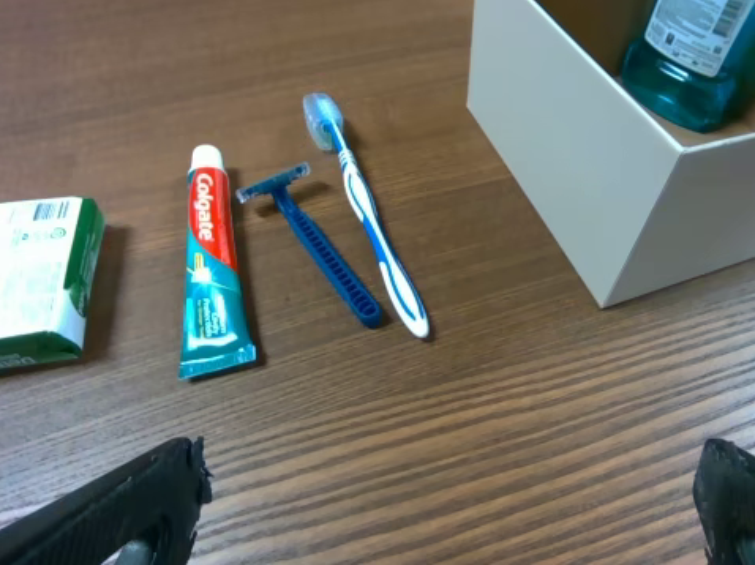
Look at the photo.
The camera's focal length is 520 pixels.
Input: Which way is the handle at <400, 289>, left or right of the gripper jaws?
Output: Left
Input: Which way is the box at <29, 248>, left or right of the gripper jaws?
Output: Left
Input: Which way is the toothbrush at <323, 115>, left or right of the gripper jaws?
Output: Left
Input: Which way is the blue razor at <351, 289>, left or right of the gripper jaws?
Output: Left
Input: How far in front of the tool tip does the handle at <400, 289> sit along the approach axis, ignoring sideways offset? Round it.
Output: About 6 in
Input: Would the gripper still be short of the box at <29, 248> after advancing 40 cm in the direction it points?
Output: No
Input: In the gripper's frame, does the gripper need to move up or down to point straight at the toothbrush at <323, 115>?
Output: Up
